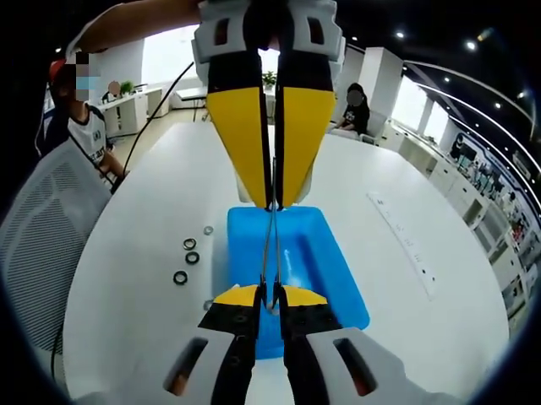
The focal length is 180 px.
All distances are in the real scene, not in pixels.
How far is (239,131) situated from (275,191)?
0.028m

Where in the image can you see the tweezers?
(276,248)

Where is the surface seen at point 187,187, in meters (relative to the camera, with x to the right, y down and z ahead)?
(-0.161, -0.035, 0.310)

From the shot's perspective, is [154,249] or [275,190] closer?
[275,190]

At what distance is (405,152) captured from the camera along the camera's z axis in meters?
2.294

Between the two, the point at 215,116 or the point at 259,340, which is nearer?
the point at 215,116

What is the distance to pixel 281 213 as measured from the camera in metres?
0.231

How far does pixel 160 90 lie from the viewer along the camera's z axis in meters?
2.659

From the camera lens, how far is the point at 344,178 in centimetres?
43.4

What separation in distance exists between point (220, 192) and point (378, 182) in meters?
0.436

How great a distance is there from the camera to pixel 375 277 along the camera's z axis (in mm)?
223

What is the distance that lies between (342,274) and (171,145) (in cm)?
52.4

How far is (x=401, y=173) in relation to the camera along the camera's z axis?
58.5 cm

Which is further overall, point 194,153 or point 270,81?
point 270,81

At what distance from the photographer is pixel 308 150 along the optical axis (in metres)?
0.063

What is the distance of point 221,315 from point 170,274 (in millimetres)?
155

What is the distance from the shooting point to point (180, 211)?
0.863ft

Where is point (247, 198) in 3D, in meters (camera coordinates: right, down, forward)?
(-0.010, -0.003, 0.071)
